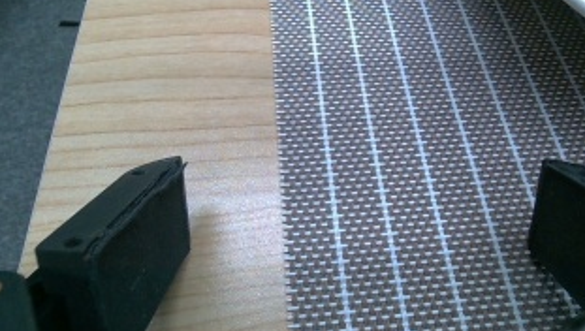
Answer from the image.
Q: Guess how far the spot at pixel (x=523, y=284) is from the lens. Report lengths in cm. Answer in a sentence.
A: The photo places the spot at pixel (x=523, y=284) at a depth of 9.1 centimetres.
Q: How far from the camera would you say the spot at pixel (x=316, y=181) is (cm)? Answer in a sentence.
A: The camera is separated from the spot at pixel (x=316, y=181) by 10.7 centimetres.
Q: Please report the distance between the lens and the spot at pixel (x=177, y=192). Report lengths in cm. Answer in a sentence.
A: From the lens, the spot at pixel (x=177, y=192) is about 8.4 centimetres away.
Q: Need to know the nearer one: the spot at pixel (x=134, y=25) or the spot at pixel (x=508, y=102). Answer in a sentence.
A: Comparing the spot at pixel (x=134, y=25) with the spot at pixel (x=508, y=102), the nearer to the camera is the spot at pixel (x=508, y=102).
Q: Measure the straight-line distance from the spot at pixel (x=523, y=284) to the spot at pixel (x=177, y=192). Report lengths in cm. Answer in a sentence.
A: A string stretched from the spot at pixel (x=523, y=284) to the spot at pixel (x=177, y=192) would measure 8.0 centimetres.
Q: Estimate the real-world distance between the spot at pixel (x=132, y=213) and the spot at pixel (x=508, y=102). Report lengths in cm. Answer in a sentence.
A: The straight-line distance between the spot at pixel (x=132, y=213) and the spot at pixel (x=508, y=102) is 10.3 centimetres.
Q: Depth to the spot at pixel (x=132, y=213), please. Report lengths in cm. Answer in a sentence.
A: The distance between the lens and the spot at pixel (x=132, y=213) is 7.0 centimetres.
